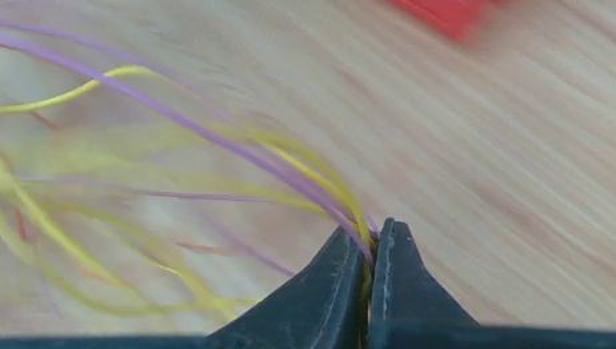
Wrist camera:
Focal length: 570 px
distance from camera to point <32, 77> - 48.5 centimetres
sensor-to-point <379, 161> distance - 38.3 centimetres
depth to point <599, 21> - 37.5 centimetres
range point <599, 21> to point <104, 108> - 36.9 centimetres
